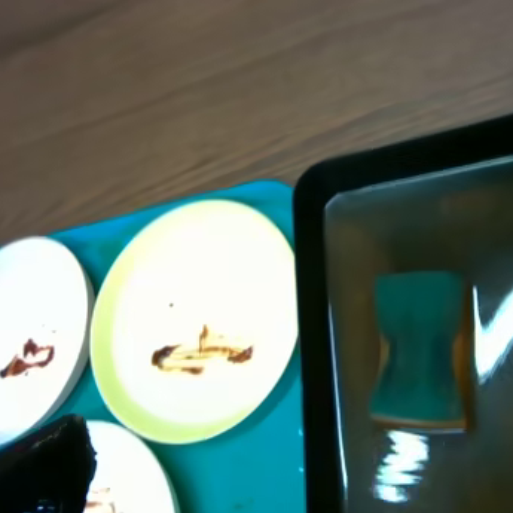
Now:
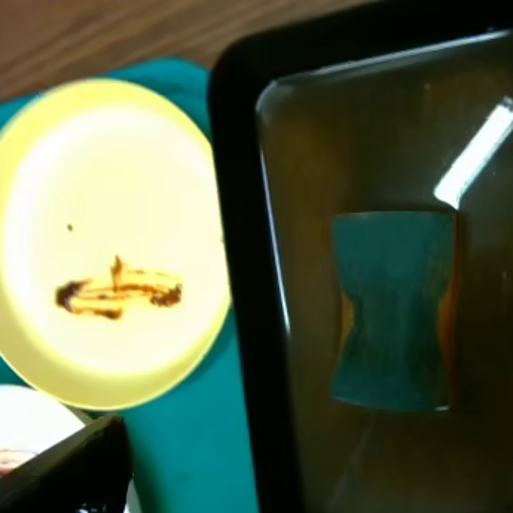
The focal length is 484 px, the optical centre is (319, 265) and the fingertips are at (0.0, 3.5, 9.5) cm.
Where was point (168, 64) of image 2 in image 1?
[262, 183]
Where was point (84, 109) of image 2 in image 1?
[198, 215]
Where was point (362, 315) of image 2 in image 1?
[395, 351]
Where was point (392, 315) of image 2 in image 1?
[418, 347]
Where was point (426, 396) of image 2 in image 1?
[444, 409]
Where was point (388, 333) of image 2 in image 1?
[415, 362]
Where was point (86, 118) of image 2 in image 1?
[199, 222]
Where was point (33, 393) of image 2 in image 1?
[121, 428]
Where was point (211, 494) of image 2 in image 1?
out of view
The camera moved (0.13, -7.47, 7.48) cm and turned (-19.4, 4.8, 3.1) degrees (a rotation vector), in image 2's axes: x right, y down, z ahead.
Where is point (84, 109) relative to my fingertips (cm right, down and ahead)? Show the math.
Same point in image 1: (198, 215)
Lens distortion: small
With the camera's turn undone = (198, 215) rotated by (19.4, -4.8, -3.1) degrees = (131, 41)
Shift in y = 41 - 109 = -68 px
Pixels from centre = 41 - 265 = -224 px
Depth = (focal length * move down - pixels from centre * move ahead) / shift = (484 * (-7.47) - (-224) * 7.48) / (-68) = (-3615.48 - (-1675.52)) / (-68) = -1939.96 / (-68) = 28.5 cm
Right of the camera: about -14.0 cm
Down from the camera: about -9.3 cm
From the fingertips = (right, down, depth) - fingertips = (-14.0, -9.3, 28.5) - (0.0, 3.5, 9.5) = (-14.0, -12.8, 19.0) cm
If I closed now, would that point be between the fingertips? no
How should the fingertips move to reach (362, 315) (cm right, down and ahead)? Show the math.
Same point in image 1: (395, 351)
Lens distortion: small
With the camera's turn undone = (395, 351) rotated by (19.4, -4.8, -3.1) degrees = (354, 182)
Shift in y = 182 - 315 = -133 px
Pixels from centre = 182 - 265 = -83 px
Depth = (focal length * move down - pixels from centre * move ahead) / shift = (484 * (-7.47) - (-83) * 7.48) / (-133) = (-3615.48 - (-620.84)) / (-133) = -2994.64 / (-133) = 22.5 cm
Right of the camera = (x - centre x) * depth / focal length = (362 - 319) * 22.5 / 484 = 2.0 cm
Down from the camera = (y - centre y) * depth / focal length = (315 - 265) * 22.5 / 484 = 2.3 cm
From the fingertips = (right, down, depth) - fingertips = (2.0, 2.3, 22.5) - (0.0, 3.5, 9.5) = (2.0, -1.2, 13.0) cm
If I closed now, would that point be between the fingertips? no
